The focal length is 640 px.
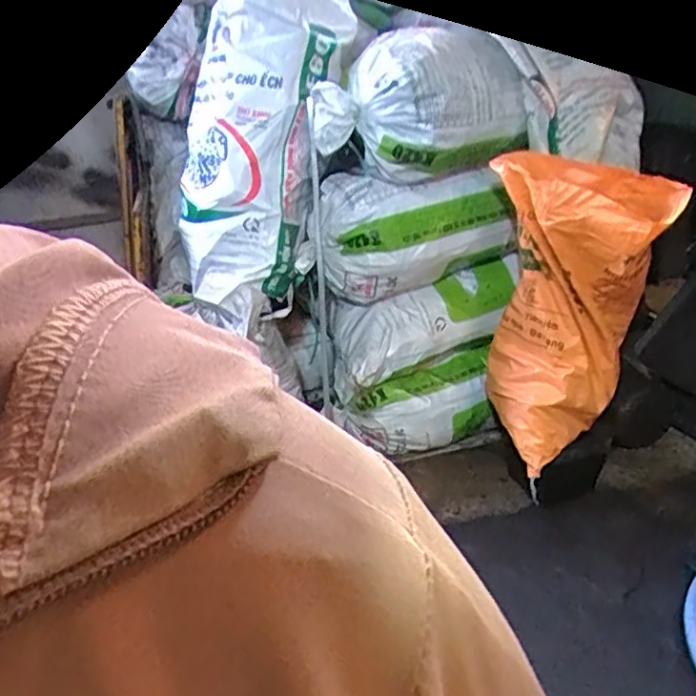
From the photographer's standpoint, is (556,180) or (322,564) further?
(556,180)

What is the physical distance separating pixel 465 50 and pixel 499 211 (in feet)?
1.395

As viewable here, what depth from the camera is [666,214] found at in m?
1.537

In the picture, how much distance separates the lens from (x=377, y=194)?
5.621 ft

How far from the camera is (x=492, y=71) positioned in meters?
1.703

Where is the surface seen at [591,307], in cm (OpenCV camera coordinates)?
(62.5, -10.4, 165.4)

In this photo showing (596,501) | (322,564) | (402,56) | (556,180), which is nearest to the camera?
(322,564)

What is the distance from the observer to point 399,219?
1.751 metres

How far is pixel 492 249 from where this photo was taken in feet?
5.932

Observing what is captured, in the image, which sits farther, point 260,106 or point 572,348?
point 260,106

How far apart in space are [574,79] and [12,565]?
2275 mm

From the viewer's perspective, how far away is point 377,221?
1.732m

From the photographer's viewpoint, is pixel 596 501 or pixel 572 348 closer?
pixel 572 348

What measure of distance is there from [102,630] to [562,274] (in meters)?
1.654

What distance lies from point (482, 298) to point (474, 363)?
0.194 m

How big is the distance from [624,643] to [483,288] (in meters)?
0.991

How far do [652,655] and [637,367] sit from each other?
103.4cm

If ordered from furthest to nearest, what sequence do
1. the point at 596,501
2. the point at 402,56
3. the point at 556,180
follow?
1. the point at 596,501
2. the point at 402,56
3. the point at 556,180

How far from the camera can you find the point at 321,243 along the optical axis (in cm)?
177.7

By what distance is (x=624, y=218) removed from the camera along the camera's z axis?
149.1 cm

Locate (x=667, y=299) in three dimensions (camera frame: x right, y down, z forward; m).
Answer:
(1.313, -0.198, 2.647)

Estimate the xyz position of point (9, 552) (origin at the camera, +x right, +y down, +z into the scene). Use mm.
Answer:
(-49, 29, 93)

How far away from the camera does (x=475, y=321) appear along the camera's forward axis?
183.9cm
